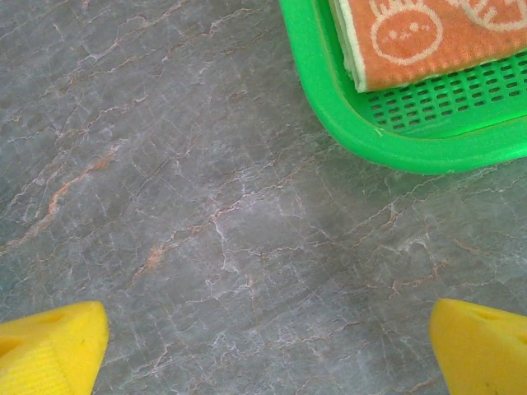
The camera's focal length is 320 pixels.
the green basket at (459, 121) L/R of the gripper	right
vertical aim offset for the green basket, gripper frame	up by 0.02 metres
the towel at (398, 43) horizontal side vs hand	right
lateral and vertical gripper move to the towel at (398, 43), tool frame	right by 0.09 metres, then up by 0.07 metres
